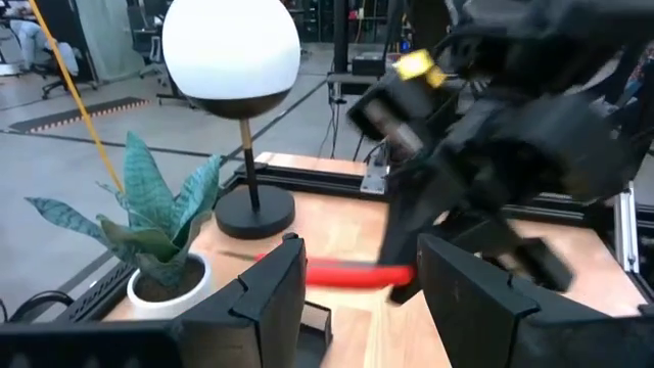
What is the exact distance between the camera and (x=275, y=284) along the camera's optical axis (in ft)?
0.233

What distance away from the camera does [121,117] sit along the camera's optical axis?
401.0 centimetres

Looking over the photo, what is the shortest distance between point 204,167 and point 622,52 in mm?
377

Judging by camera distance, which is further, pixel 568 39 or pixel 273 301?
pixel 568 39

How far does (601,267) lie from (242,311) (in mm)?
654

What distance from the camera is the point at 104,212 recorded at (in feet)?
7.330

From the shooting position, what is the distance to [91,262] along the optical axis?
5.949ft

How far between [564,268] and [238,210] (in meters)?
0.523

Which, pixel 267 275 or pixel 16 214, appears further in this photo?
pixel 16 214

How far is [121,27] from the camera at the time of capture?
4.997 metres

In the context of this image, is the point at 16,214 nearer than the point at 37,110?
Yes

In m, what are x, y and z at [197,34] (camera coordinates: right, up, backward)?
(-0.173, 0.200, -0.430)

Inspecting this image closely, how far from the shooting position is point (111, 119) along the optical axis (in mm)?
3974

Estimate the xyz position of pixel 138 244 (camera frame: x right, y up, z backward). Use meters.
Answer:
(-0.196, -0.059, -0.336)

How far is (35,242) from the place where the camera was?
1954mm

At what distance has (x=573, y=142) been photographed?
160 millimetres

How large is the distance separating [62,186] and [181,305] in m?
2.883
